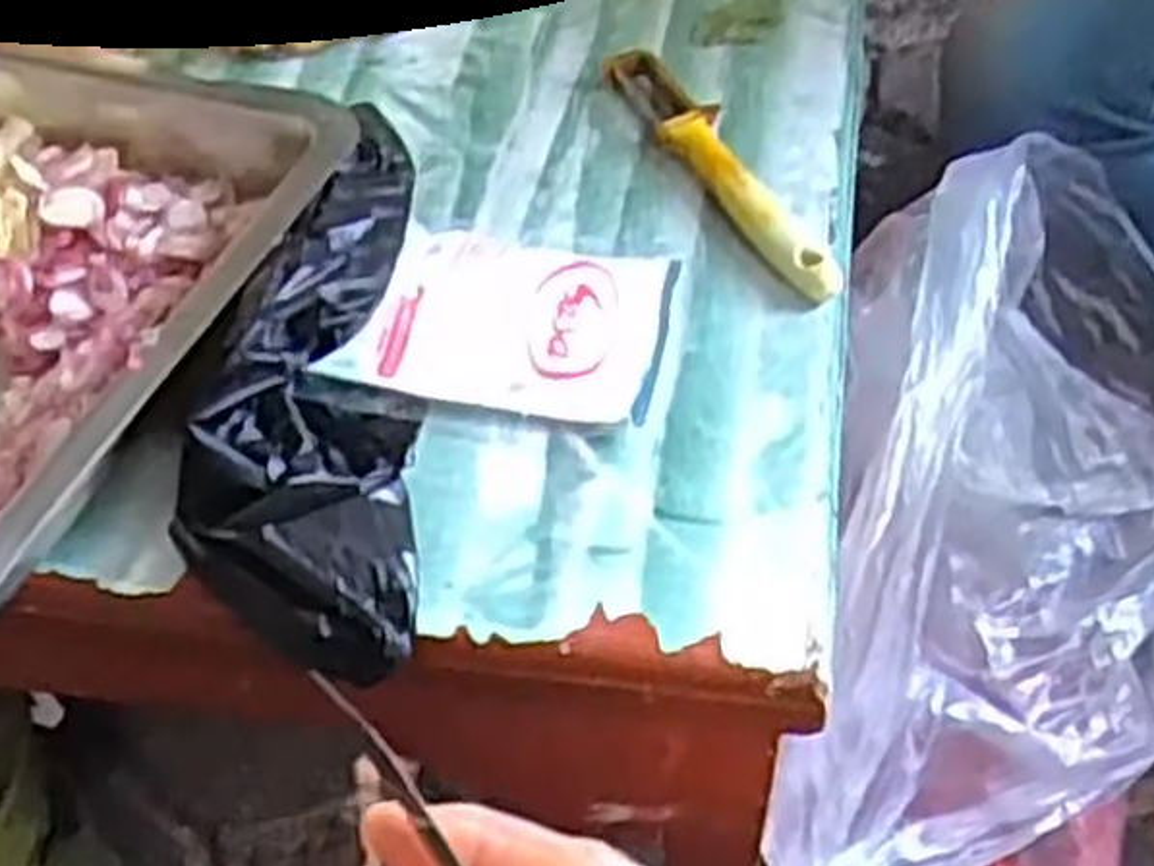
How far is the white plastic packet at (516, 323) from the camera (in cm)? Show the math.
Edges: (310, 365), (643, 409)
Physical size parallel to the image plane ≈ 12.3 cm
Size in the image = √((643 - 310)² + (409 - 365)²) = 336 px
Focal length ≈ 1460 px
Distance from the camera = focal length · physical size / size in the image = 1460 · 12.3 / 336 = 53.4 cm
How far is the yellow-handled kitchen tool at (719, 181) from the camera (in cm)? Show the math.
Edges: (624, 51), (839, 294)
Physical size parallel to the image plane ≈ 13.2 cm
Size in the image = √((839 - 624)² + (294 - 51)²) = 324 px
Distance from the camera = focal length · physical size / size in the image = 1460 · 13.2 / 324 = 59.5 cm
